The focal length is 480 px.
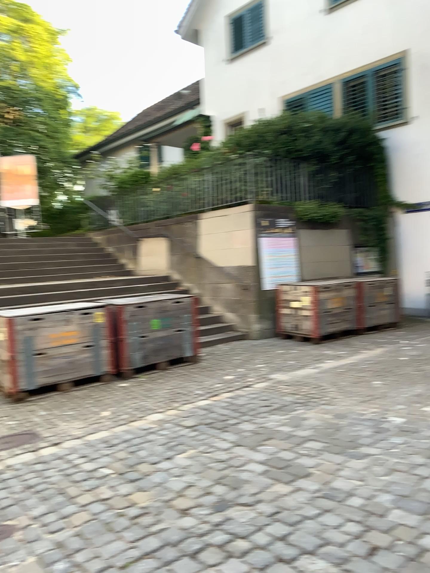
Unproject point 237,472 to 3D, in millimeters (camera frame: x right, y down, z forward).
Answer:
(151, 1247, 3092)

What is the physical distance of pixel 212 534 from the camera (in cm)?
238

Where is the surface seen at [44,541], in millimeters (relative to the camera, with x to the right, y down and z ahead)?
(-879, 1359, 2475)

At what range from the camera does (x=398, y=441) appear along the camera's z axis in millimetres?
3373

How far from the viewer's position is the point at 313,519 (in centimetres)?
243

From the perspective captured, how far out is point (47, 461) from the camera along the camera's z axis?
355 cm

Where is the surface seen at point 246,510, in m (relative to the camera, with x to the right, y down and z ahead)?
(0.18, 1.25, 2.59)

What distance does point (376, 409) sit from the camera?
162 inches

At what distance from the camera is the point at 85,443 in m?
3.87

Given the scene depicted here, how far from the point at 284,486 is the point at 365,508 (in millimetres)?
503

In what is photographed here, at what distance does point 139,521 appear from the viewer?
260cm

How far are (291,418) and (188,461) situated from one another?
1096mm

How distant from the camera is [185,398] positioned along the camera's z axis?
4.96 meters

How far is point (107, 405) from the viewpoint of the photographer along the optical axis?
16.2 ft
